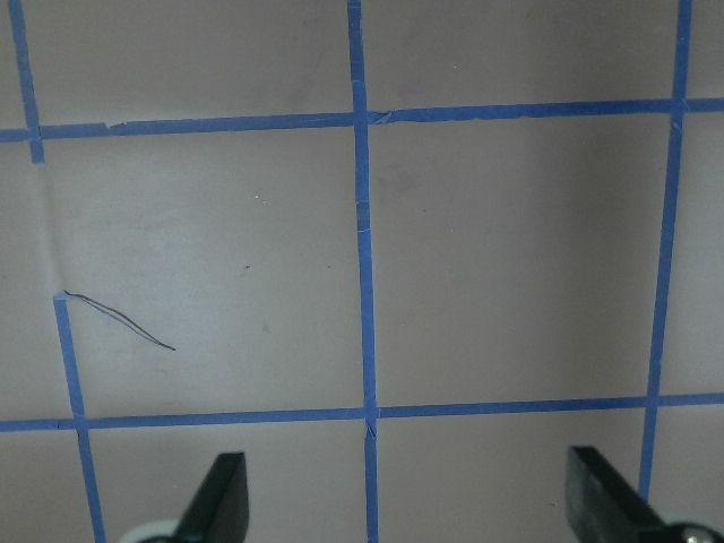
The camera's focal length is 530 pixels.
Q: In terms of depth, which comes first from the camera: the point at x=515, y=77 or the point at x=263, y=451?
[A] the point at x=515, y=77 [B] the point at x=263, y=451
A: [A] the point at x=515, y=77
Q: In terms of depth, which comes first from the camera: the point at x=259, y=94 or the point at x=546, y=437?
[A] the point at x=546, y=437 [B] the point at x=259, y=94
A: [B] the point at x=259, y=94
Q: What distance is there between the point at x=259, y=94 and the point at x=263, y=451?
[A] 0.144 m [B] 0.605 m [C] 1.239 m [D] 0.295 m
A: [D] 0.295 m
